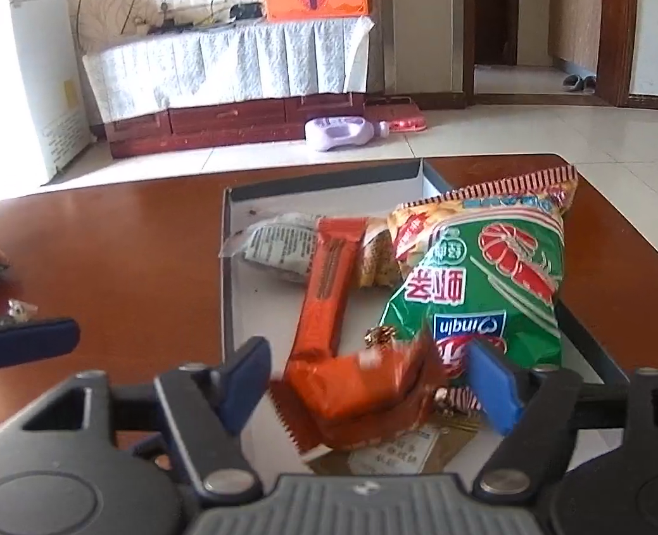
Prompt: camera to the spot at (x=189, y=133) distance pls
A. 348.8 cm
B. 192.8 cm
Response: B

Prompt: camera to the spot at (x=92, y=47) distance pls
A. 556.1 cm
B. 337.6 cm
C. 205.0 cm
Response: C

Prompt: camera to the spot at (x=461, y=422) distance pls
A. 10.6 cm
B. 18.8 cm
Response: B

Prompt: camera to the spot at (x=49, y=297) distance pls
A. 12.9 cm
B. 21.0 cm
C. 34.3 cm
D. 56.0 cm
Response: C

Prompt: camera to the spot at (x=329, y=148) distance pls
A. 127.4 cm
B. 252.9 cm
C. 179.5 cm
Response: C

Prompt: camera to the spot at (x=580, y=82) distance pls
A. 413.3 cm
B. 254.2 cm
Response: B

